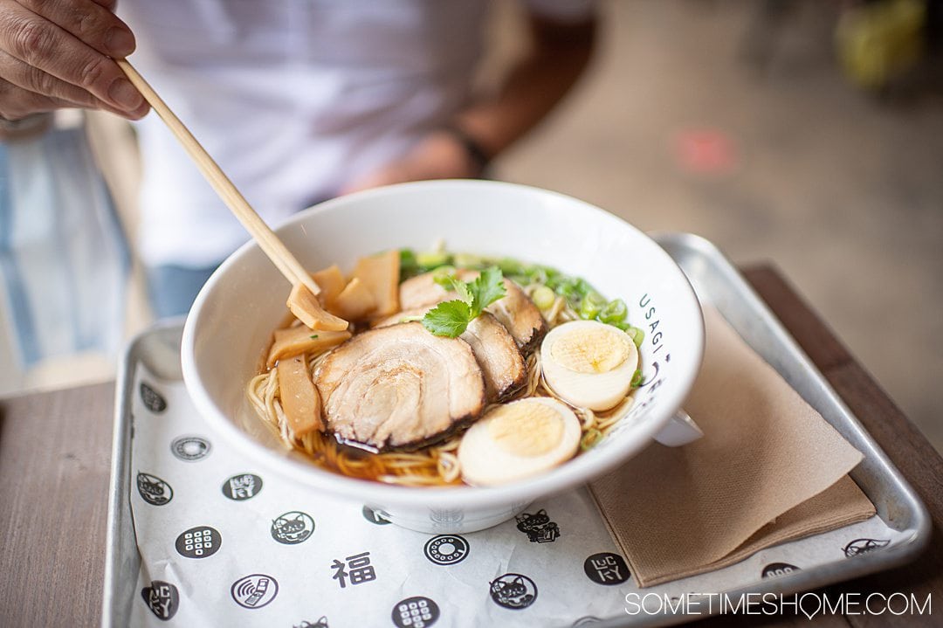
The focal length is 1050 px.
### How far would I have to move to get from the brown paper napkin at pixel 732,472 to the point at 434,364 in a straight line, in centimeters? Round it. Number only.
13

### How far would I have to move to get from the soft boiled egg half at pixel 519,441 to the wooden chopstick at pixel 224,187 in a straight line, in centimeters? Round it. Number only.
17

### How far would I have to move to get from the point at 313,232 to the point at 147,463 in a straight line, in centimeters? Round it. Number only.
13

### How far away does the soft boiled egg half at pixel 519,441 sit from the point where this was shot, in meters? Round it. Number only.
0.40

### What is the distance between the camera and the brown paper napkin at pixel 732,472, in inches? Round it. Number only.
17

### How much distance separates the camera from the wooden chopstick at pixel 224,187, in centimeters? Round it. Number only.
44

